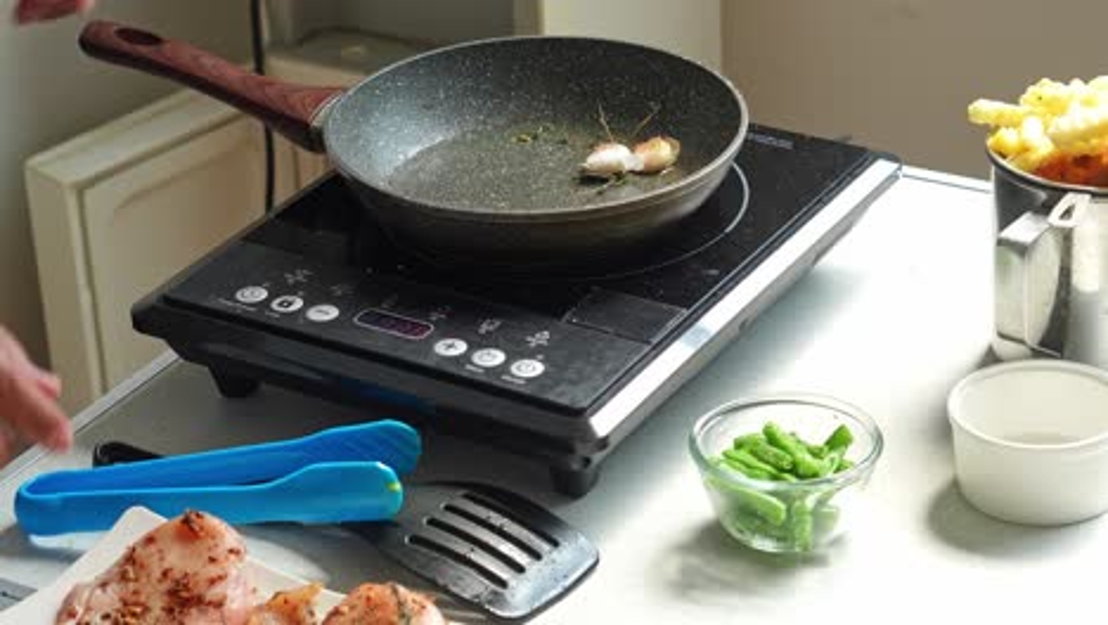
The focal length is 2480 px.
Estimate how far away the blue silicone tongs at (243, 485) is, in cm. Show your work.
Edge pixels: (15, 518), (417, 462)
True size ≈ 22.2 cm
Apparent size = √((417 - 15)² + (518 - 462)²) = 406 px
Distance from the camera = focal length · true size / apparent size = 2480 · 22.2 / 406 = 135.6 cm
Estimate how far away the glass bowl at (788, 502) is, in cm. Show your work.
Edge pixels: (688, 449), (884, 449)
True size ≈ 10.4 cm
Apparent size = 884 - 688 = 196 px
Distance from the camera = focal length · true size / apparent size = 2480 · 10.4 / 196 = 131.6 cm
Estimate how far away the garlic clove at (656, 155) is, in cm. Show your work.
Edge pixels: (632, 152), (680, 152)
True size ≈ 3.0 cm
Apparent size = 680 - 632 = 48 px
Distance from the camera = focal length · true size / apparent size = 2480 · 3.0 / 48 = 155.0 cm
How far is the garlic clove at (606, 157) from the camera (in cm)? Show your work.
Edge pixels: (580, 167), (636, 156)
True size ≈ 3.6 cm
Apparent size = √((636 - 580)² + (167 - 156)²) = 57 px
Distance from the camera = focal length · true size / apparent size = 2480 · 3.6 / 57 = 156.6 cm
